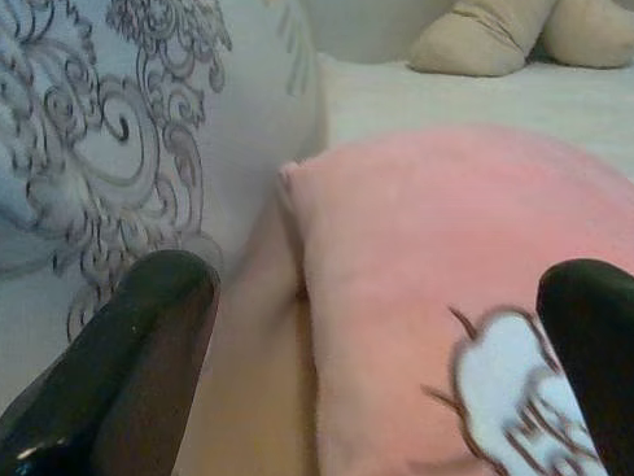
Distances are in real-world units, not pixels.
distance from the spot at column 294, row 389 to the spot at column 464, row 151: 0.175 m
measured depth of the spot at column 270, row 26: 0.509 m
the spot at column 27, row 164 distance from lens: 0.159 m
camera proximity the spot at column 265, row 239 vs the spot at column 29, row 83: The spot at column 29, row 83
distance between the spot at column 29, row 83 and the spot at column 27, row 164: 0.028 m
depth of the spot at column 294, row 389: 0.301 m
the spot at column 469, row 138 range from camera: 0.343 m
